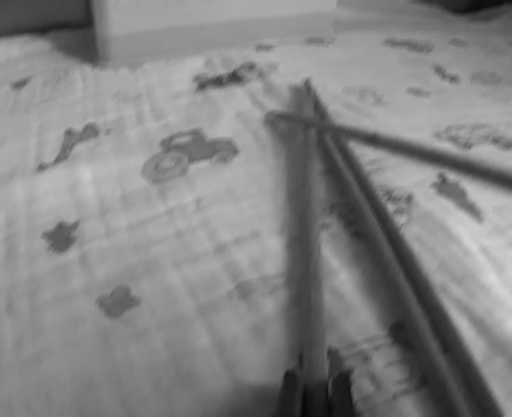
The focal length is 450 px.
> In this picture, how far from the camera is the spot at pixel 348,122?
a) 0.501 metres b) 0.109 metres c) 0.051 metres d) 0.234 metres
d)
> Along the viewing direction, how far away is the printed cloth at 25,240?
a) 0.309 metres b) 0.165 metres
b)
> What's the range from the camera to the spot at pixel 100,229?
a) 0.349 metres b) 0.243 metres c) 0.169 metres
c)
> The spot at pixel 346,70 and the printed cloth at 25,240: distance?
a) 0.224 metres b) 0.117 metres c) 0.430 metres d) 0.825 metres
a)
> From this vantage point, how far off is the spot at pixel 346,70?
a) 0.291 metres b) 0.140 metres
a)
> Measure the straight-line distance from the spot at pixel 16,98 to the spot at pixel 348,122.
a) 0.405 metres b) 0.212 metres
b)
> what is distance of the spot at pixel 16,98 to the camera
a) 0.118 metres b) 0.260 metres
b)
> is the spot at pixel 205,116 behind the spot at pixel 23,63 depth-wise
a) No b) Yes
a)
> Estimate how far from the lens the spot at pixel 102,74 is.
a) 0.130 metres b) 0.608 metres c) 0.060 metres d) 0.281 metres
d)
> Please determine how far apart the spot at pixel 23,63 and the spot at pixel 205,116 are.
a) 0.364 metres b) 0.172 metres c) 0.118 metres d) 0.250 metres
b)
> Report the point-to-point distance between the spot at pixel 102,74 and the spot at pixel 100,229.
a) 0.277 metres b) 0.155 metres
b)
